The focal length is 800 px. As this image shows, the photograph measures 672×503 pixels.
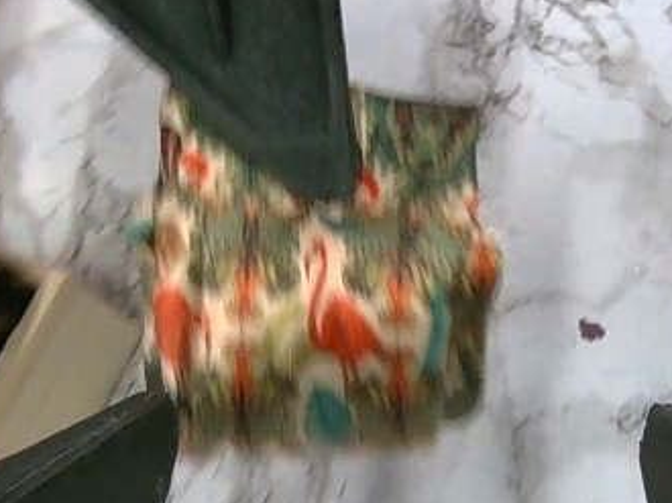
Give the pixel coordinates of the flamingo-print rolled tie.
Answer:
(316, 316)

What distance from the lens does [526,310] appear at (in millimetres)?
277

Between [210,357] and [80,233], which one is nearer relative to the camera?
[210,357]

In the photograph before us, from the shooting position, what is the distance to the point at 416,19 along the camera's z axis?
1.141 ft

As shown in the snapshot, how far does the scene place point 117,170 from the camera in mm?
348

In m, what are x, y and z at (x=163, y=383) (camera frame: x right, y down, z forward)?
(-0.032, 0.025, 0.153)

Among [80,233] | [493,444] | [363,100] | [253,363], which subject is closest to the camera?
[253,363]

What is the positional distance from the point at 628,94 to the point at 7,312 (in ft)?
0.768

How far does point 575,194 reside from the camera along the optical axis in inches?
11.53

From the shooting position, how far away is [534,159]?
304mm

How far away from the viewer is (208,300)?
15.2 cm

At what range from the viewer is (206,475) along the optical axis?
278 mm

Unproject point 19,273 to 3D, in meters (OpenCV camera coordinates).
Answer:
(-0.097, 0.008, 0.259)

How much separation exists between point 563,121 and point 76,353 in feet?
0.647

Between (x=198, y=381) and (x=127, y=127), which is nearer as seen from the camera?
(x=198, y=381)

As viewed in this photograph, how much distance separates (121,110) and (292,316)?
23.9 cm

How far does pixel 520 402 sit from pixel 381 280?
13.1cm

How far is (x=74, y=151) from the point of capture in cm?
35.8
